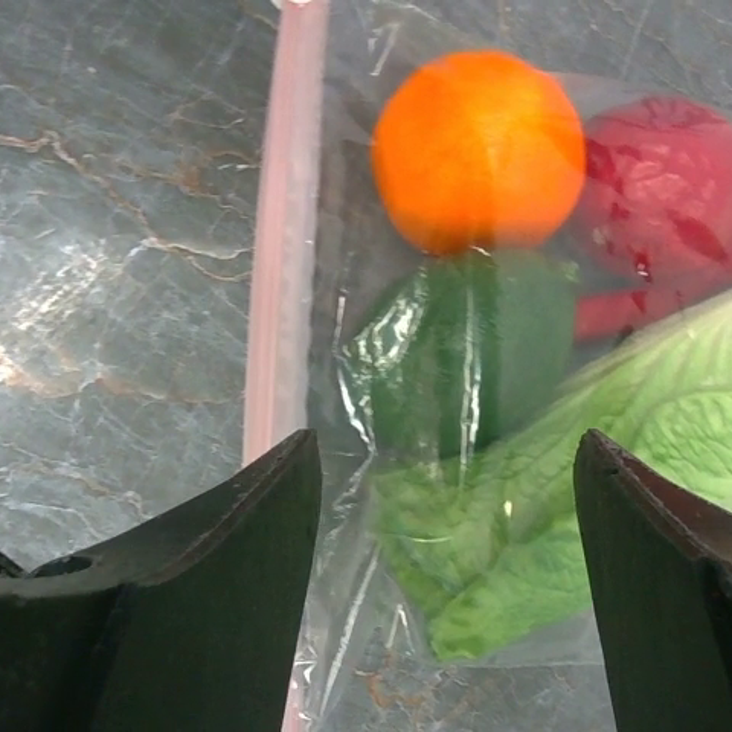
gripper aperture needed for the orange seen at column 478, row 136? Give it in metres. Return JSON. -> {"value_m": 0.072}
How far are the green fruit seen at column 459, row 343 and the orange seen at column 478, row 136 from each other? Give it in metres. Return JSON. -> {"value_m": 0.065}
